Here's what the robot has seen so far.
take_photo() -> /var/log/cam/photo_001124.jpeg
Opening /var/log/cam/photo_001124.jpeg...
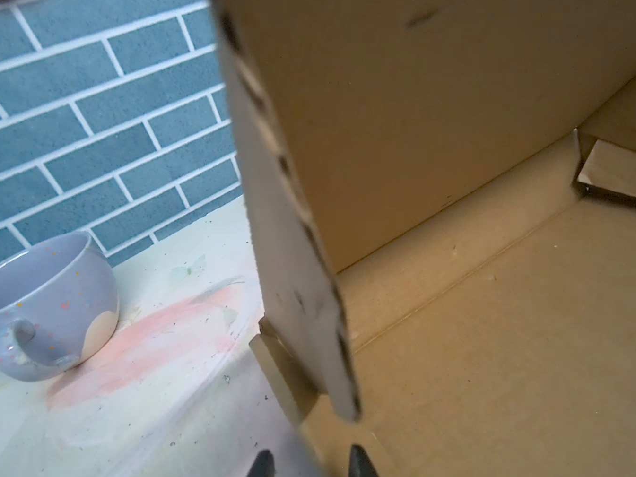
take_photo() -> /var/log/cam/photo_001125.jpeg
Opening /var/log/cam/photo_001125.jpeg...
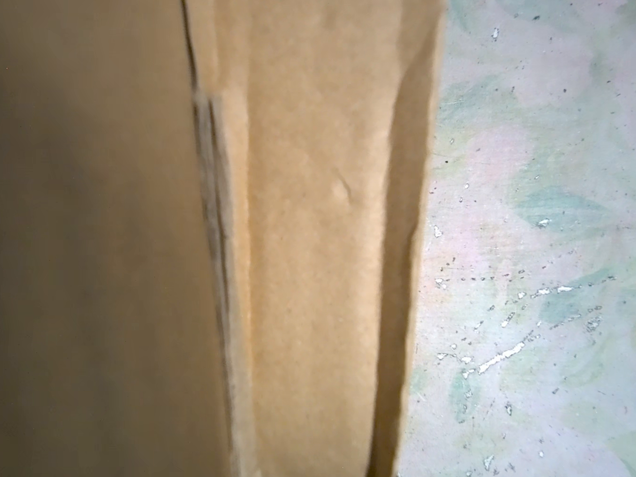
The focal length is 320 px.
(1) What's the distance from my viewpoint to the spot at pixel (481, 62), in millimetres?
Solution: 212 mm.
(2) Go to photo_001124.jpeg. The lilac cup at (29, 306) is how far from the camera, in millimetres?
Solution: 212 mm.
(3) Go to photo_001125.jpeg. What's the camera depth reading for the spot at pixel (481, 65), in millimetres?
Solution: 212 mm.
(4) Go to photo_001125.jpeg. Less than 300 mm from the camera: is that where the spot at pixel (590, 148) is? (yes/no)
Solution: Yes.
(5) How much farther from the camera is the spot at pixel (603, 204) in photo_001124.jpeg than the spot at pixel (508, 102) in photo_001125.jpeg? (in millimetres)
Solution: 51 mm.
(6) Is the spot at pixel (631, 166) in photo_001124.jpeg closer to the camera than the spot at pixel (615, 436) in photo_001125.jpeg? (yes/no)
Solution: No.
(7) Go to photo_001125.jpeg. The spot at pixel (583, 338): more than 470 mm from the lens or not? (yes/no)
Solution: No.
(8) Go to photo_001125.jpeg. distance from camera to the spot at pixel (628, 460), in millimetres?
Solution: 197 mm.
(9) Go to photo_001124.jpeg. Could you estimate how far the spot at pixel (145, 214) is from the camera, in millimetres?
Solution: 450 mm.
